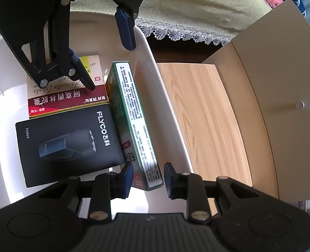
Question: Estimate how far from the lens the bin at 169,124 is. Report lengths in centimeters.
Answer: ~16.7 cm

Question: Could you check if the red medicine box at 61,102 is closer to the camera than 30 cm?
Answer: Yes

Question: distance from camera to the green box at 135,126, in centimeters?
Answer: ~17.2 cm

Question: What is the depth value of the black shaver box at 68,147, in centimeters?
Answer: ~17.5 cm

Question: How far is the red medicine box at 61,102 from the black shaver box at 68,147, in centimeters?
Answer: ~5.5 cm

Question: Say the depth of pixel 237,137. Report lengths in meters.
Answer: ~0.364 m

